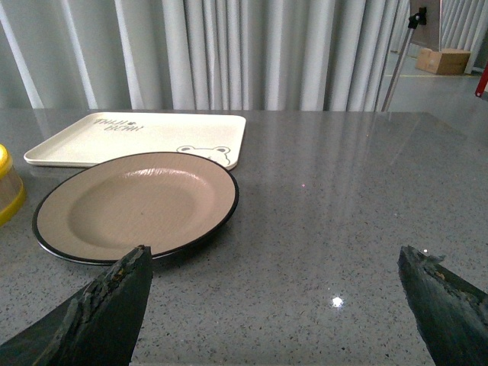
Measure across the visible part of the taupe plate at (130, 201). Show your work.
Actual size ≈ 21.5 cm
Opposite edges: (33, 222), (238, 193)
Apparent size = √((238 − 33)² + (222 − 193)²) = 207 px
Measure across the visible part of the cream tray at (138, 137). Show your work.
Actual size ≈ 37.3 cm
Opposite edges: (48, 139), (241, 142)
Apparent size = √((241 − 48)² + (142 − 139)²) = 193 px
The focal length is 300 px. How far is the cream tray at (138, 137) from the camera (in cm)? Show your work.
Distance from the camera = focal length × actual size / apparent size = 300 × 37.3 / 193 = 58.0 cm
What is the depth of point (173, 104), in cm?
80.2
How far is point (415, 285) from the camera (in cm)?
9.1
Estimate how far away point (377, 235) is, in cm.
36.1
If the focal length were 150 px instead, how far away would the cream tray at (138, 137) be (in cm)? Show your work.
Distance from the camera = focal length × actual size / apparent size = 150 × 37.3 / 193 = 29.0 cm
